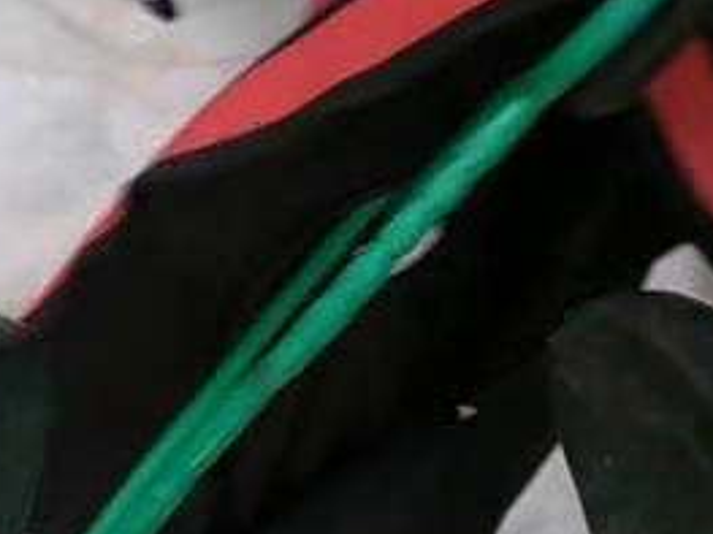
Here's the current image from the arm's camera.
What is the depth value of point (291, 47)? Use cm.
21.5 centimetres
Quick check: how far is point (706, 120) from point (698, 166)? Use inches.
0.5 inches
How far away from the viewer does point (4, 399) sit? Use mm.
78 millimetres
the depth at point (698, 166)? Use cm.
26.2 centimetres
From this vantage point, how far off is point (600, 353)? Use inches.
3.7 inches
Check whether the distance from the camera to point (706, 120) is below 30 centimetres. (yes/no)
yes
